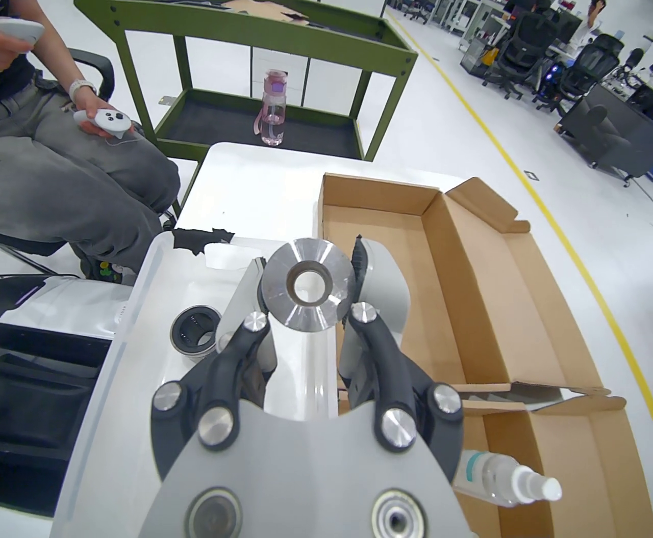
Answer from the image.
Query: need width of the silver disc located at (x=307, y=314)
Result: roughly 4.1 centimeters
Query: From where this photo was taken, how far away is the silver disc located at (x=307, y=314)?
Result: It's 10.5 centimeters away.
